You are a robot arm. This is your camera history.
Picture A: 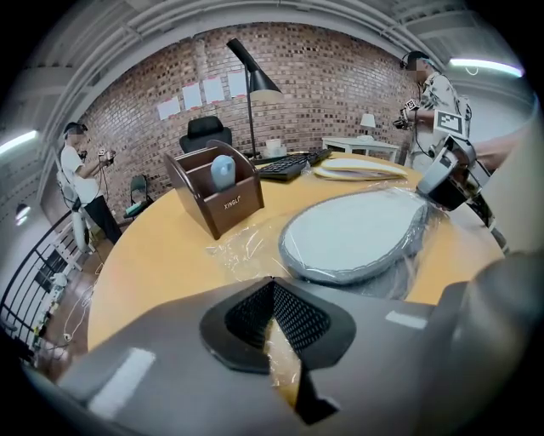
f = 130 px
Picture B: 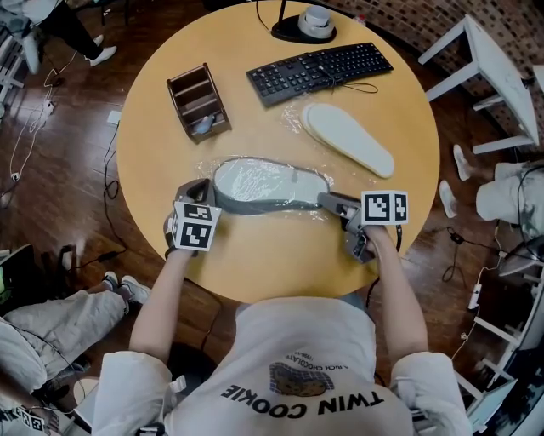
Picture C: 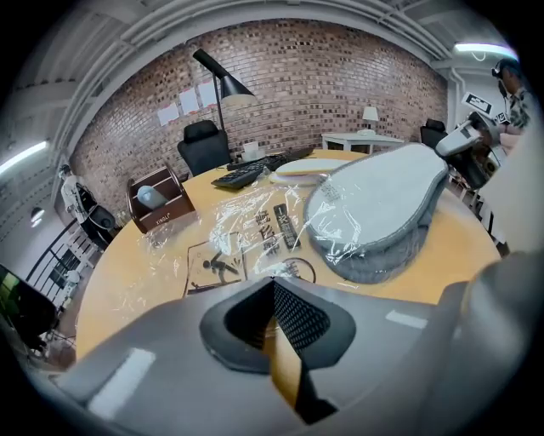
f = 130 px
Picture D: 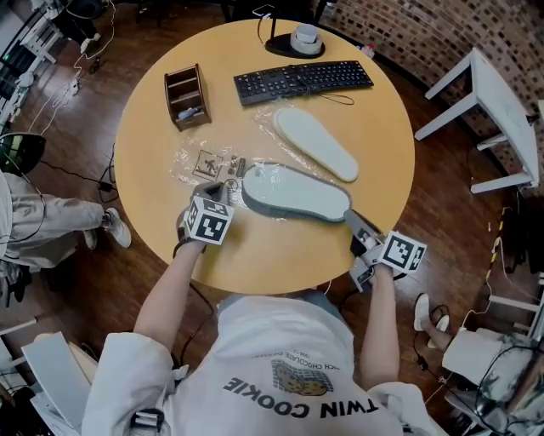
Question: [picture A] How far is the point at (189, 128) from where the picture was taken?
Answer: 0.91 metres.

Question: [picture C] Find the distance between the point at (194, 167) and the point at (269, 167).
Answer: 1.12 metres.

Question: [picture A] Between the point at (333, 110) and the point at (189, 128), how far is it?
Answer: 1.71 metres.

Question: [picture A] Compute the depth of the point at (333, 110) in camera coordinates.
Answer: 1.30 metres.

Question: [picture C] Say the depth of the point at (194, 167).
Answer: 1.11 metres.

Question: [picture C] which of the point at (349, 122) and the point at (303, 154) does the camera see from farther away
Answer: The point at (349, 122).

